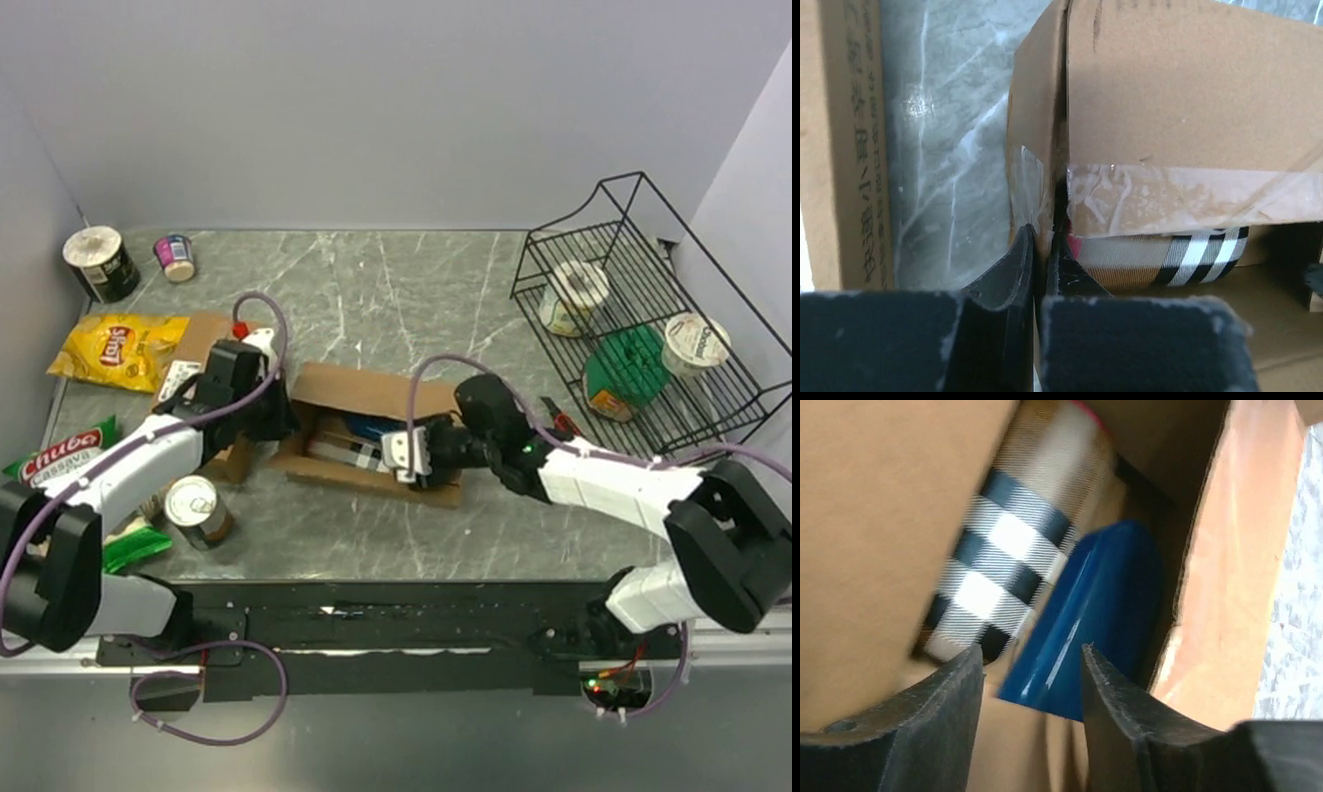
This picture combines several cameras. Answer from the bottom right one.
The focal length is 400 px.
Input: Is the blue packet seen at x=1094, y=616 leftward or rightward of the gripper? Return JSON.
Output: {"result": "right"}
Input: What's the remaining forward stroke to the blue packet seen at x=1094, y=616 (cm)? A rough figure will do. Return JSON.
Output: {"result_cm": 5}
